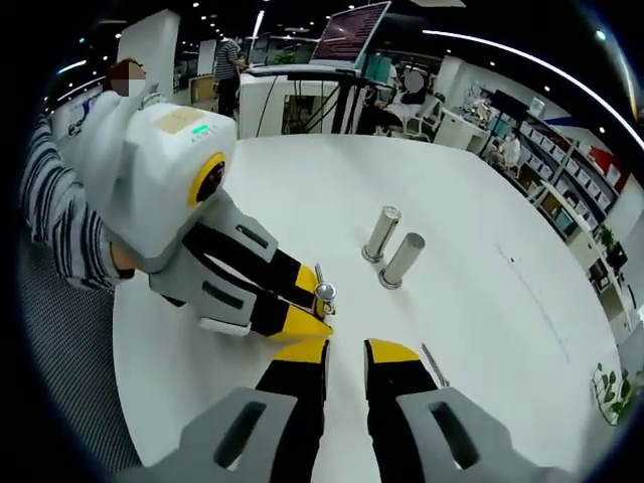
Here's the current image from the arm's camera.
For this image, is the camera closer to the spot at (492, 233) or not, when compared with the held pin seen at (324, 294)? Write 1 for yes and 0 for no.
0
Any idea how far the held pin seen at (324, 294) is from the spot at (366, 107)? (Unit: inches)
93
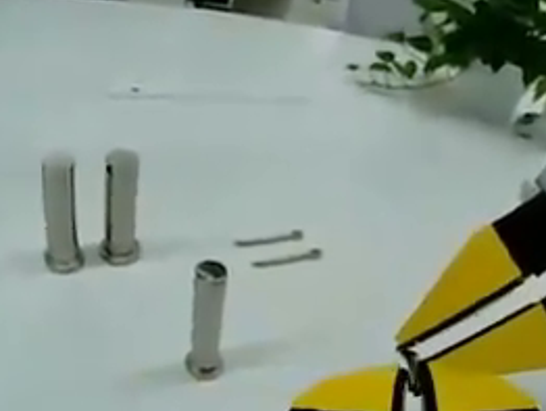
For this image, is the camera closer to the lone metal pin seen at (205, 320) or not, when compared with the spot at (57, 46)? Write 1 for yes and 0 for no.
1
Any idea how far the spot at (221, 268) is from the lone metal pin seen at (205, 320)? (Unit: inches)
1
